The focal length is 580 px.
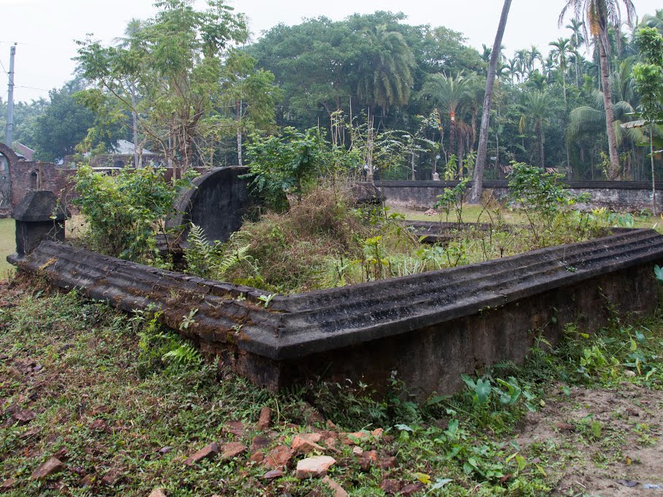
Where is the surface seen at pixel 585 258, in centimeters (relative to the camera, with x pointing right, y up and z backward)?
(214, -8, -494)

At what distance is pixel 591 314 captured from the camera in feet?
16.4

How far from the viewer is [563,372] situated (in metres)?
4.19

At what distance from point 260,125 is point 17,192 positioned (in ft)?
27.1

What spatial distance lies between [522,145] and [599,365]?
36.7 meters

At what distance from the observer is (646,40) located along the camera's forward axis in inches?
539

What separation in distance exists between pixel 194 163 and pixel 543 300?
19.4 meters

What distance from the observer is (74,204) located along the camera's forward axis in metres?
5.14

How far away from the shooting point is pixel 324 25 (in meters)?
36.0

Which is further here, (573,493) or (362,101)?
(362,101)

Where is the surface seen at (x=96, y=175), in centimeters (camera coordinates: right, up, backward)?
(-207, 64, -511)

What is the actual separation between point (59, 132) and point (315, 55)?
19.3 meters

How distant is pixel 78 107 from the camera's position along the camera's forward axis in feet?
132

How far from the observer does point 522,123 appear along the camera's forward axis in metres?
36.3

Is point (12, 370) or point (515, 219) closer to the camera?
point (12, 370)

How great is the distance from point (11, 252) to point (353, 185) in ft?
20.7

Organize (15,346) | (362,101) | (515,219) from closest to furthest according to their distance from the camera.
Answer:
1. (15,346)
2. (515,219)
3. (362,101)

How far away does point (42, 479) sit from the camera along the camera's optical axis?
7.37ft

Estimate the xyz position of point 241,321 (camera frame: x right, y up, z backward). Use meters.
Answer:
(-0.46, -0.37, -2.95)

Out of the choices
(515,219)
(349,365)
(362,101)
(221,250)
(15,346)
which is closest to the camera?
(349,365)

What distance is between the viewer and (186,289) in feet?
11.4

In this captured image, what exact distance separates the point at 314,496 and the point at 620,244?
14.8ft

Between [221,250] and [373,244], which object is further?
[221,250]
